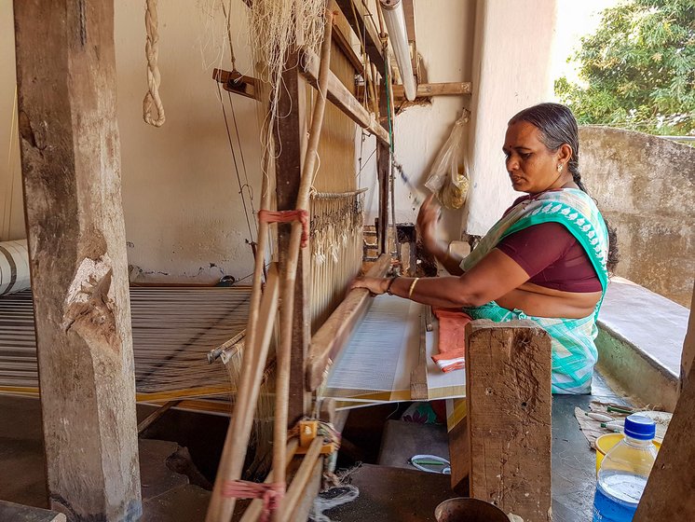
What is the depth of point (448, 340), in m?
1.63
